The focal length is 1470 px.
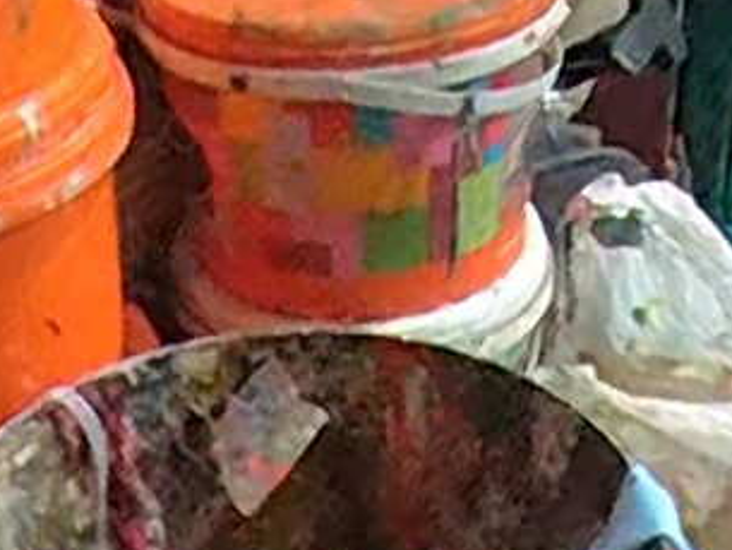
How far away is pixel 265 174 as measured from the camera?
0.725 m

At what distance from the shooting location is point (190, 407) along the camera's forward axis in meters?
0.716

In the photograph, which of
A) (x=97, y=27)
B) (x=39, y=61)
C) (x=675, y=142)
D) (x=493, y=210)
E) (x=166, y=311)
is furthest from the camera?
(x=675, y=142)

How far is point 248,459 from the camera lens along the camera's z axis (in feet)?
2.256

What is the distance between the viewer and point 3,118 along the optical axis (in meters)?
0.612

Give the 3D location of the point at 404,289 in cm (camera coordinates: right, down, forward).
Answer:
(2.0, 0.8, 76.4)

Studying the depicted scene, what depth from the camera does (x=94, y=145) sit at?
655 mm

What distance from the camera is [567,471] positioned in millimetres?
672

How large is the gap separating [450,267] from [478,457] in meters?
0.113

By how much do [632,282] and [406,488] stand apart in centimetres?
29.2

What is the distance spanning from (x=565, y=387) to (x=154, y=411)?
0.801ft

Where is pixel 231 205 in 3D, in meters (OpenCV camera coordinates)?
(-0.069, -0.035, 0.751)

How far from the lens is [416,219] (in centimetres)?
74.2

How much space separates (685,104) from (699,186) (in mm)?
116

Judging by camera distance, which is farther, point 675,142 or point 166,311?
point 675,142

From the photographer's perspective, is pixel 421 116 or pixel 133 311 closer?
pixel 421 116

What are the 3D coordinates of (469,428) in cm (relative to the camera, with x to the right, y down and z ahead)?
(4.9, 7.3, 69.9)

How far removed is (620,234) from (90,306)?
0.364 meters

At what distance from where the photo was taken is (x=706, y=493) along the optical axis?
80.6 cm

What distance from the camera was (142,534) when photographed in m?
0.737

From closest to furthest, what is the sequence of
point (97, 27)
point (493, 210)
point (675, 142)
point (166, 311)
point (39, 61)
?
point (39, 61)
point (97, 27)
point (493, 210)
point (166, 311)
point (675, 142)

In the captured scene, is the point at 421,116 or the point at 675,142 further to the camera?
the point at 675,142

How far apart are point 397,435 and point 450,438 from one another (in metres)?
0.028
